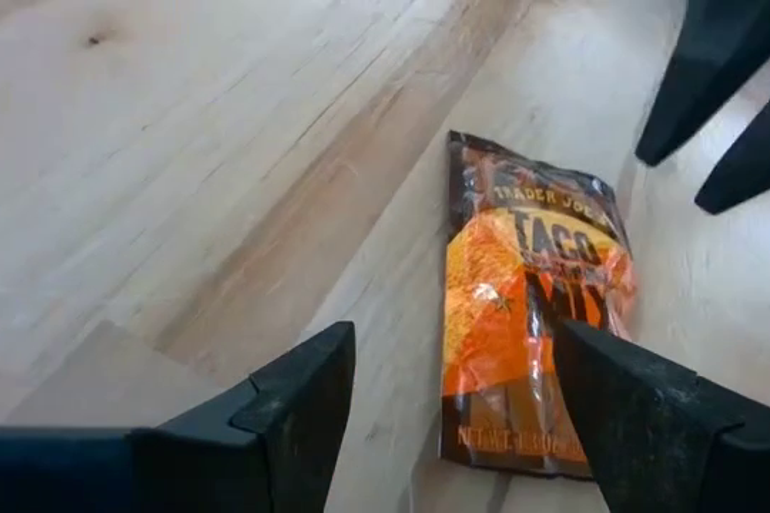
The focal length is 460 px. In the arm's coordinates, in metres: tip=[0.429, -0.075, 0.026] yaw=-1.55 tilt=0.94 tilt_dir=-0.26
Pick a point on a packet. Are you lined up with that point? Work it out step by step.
Packet: pixel (538, 261)
Where the gripper would land if lowered vertically: (403, 378)
Gap right in the picture ≈ 0.041 m
Gap up in the picture ≈ 0.038 m
Picture right, in the arm's axes = (cos(yaw), sin(yaw)) = (cos(-1.55), sin(-1.55)) = (0.021, -1.000)
Picture up, in the arm's axes = (-sin(yaw), cos(yaw)) = (1.000, 0.021)
Move = gap right × picture right + gap up × picture up = 0.041 × (0.021, -1.000) + 0.038 × (1.000, 0.021) = (0.039, -0.040) m
New position = tip + move = (0.429, -0.075) + (0.039, -0.040) = (0.468, -0.115) m
Length of the move = √(0.039² + (-0.040)²) = 0.056 m
Lined up (within 0.02 m)? 0.056 ≥ 0.02, so no
